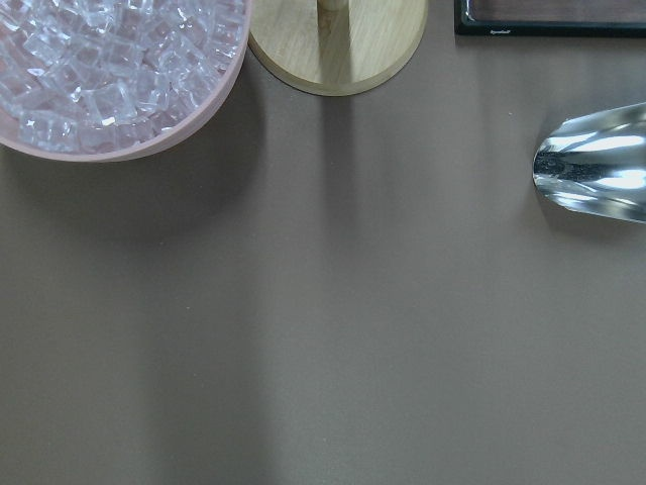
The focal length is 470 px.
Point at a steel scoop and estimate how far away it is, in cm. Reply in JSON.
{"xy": [595, 167], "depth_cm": 36.0}
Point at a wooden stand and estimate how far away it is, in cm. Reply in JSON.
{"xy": [338, 44], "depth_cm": 36.8}
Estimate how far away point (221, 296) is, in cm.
36.8
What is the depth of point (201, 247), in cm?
36.9
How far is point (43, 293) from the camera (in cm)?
36.4
